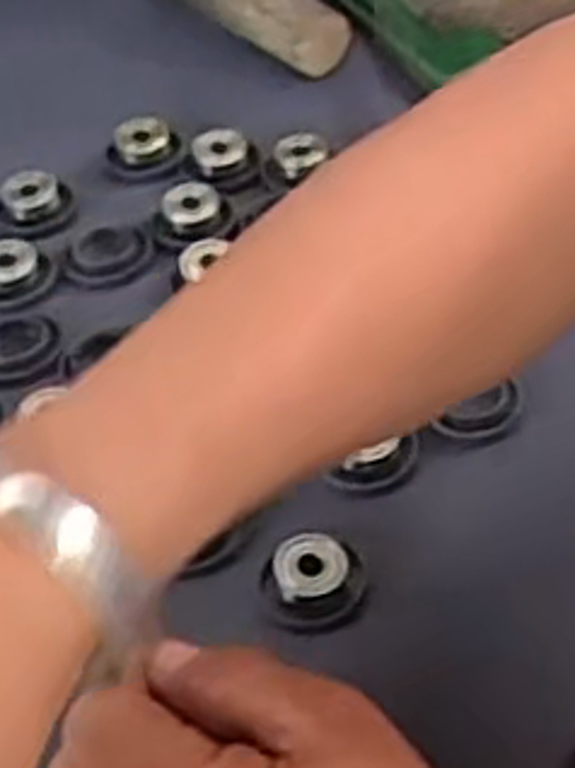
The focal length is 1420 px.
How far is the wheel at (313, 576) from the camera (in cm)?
42.9
